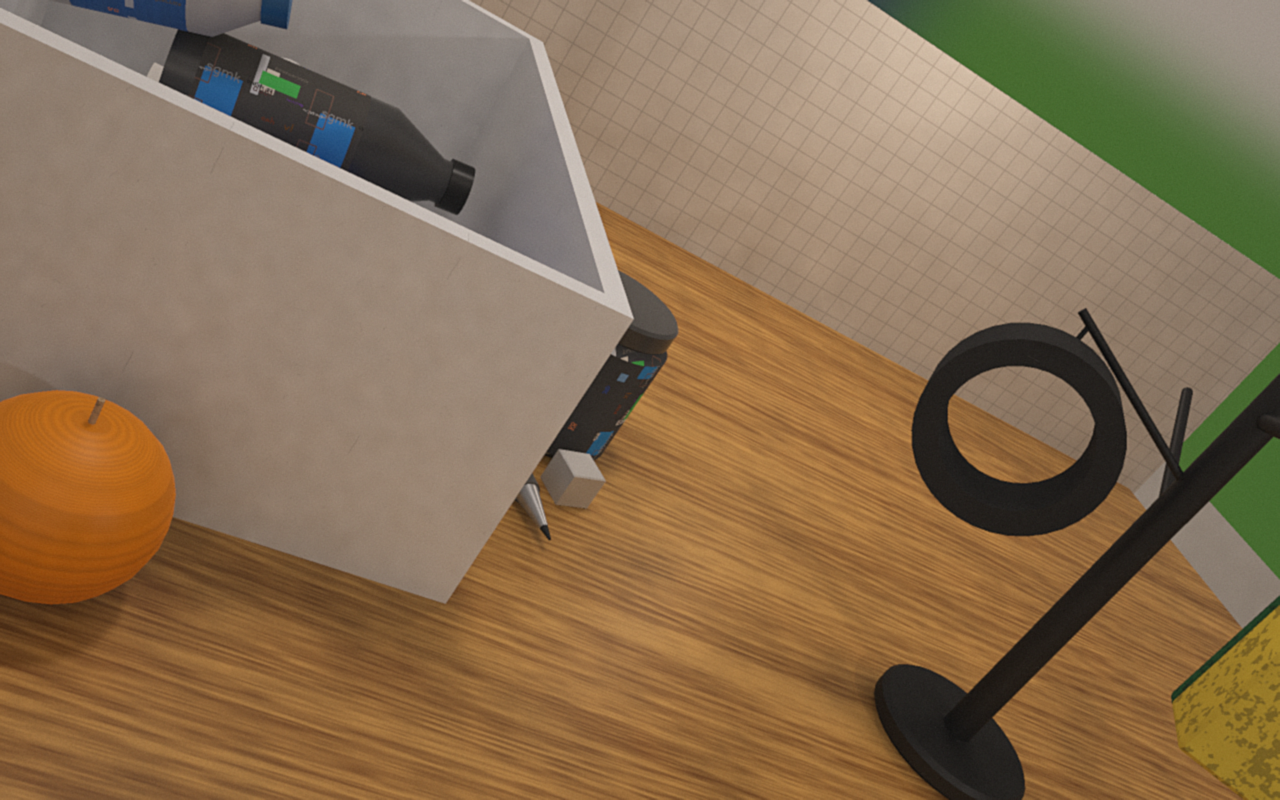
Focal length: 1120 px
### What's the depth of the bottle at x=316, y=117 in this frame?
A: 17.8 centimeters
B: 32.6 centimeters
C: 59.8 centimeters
C

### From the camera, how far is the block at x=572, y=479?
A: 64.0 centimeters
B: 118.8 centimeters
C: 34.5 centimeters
A

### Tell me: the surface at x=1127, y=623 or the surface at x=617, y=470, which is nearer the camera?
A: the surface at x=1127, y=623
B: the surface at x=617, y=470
B

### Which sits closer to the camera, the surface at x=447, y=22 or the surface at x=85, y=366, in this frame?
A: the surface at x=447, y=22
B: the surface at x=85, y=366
B

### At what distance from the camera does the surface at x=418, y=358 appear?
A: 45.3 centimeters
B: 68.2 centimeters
A

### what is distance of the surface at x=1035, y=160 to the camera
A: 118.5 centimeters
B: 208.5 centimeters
A

